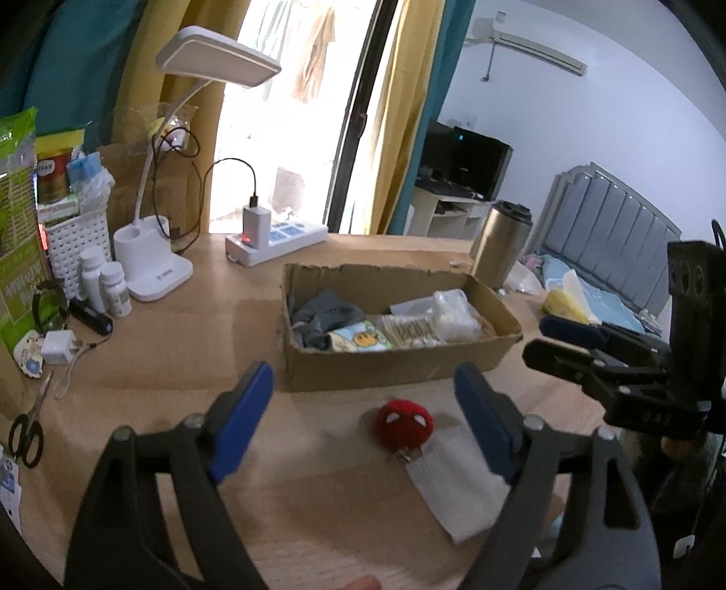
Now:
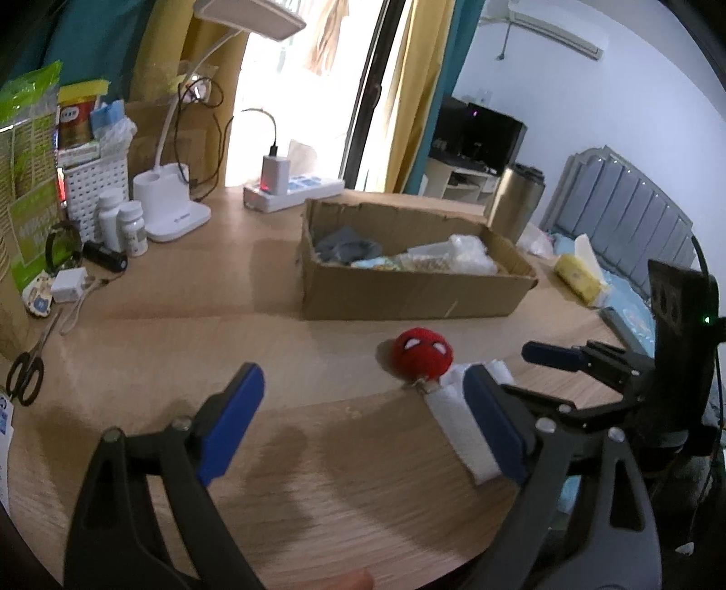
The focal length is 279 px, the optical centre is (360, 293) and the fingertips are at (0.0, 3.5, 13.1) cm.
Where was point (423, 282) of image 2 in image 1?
[404, 356]
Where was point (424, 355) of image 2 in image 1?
[405, 428]
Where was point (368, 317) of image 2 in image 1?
[351, 387]
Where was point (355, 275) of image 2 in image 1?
[335, 358]
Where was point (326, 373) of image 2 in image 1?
[310, 447]
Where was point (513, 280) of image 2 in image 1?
[497, 341]
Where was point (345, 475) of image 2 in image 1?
[331, 541]
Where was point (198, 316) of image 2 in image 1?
[185, 388]
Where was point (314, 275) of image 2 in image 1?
[294, 358]
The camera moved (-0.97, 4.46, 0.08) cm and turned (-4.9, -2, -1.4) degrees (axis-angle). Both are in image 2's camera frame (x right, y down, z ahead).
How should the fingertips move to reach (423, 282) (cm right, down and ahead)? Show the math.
In image 1: (404, 356)
Lens distortion: small
Without the rotation = (404, 356) rotated by (4.9, 2, 1.4) degrees = (412, 333)
Disparity in y = 333 - 282 = 51 px
Pixels from centre = 333 - 293 = 40 px
Depth = (focal length × move down - pixels from centre × move ahead) / disparity = (279 × 4.46 - 40 × 0.08) / 51 = (1244.34 - 3.2) / 51 = 1241.14 / 51 = 24.3 cm
Right of the camera = (x - centre x) × depth / focal length = (423 - 360) × 24.3 / 279 = 5.5 cm
Down from the camera = (y - centre y) × depth / focal length = (282 - 293) × 24.3 / 279 = -1.0 cm
Offset = (right, down, depth) - fingertips = (5.5, -1.0, 24.3) - (0.0, 3.5, 13.1) = (5.5, -4.5, 11.2) cm
Between the fingers? no
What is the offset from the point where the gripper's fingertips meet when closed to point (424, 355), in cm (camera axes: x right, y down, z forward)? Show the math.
In image 1: (405, 428)
Lens distortion: too large to triangulate
Depth by eye ≈ 21.2 cm
Right of the camera ≈ 5.0 cm
Down from the camera ≈ 4.9 cm
Offset = (right, down, depth) - fingertips = (5.0, 4.9, 21.2) - (0.0, 3.5, 13.1) = (5.0, 1.4, 8.1) cm
Between the fingers? no
